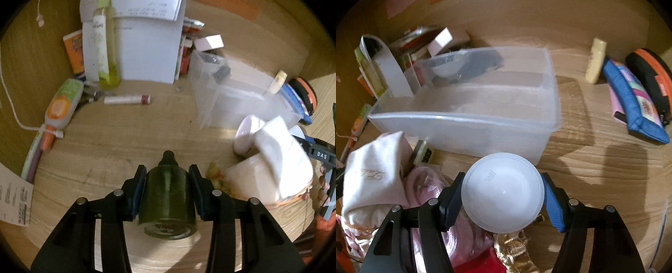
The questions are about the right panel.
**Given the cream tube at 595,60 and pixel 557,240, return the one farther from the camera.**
the cream tube at 595,60

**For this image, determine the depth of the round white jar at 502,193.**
9.1 cm

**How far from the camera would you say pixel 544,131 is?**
8.7 cm

